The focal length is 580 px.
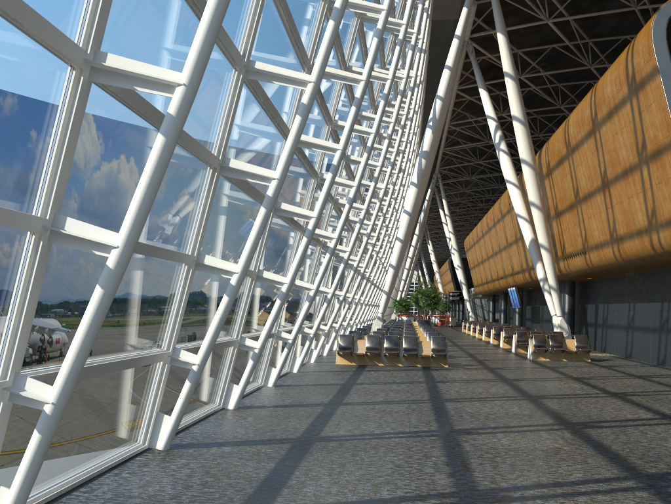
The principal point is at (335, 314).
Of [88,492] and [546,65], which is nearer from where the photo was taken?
[88,492]

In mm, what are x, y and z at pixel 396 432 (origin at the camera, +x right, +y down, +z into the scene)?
(811, 1567, 7727)

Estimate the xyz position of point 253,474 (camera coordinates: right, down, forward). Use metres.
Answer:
(-0.80, 1.57, 5.67)

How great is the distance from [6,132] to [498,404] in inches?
342

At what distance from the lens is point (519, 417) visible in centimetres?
891

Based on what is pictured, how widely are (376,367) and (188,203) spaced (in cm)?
1086

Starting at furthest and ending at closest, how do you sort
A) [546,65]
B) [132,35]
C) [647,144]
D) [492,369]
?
[546,65] > [492,369] > [647,144] > [132,35]

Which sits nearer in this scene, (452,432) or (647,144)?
(452,432)

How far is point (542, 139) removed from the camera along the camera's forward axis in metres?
52.8

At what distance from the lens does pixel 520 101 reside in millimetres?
22013

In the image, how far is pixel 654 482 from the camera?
5.61 metres

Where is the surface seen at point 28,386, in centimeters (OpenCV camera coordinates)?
(-208, 49, 392)

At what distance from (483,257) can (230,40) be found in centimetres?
3894

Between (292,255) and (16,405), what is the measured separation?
7.98 m

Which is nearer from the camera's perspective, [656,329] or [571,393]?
[571,393]

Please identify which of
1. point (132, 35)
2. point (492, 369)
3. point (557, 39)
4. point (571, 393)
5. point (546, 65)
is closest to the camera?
point (132, 35)

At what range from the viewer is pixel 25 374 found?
164 inches

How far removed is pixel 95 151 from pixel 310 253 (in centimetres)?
942

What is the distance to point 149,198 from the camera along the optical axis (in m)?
3.77

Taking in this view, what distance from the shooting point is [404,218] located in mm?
23513

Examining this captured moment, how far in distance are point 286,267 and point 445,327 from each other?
141ft

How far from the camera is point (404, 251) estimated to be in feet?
78.8

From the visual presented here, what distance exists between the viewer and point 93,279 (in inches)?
186
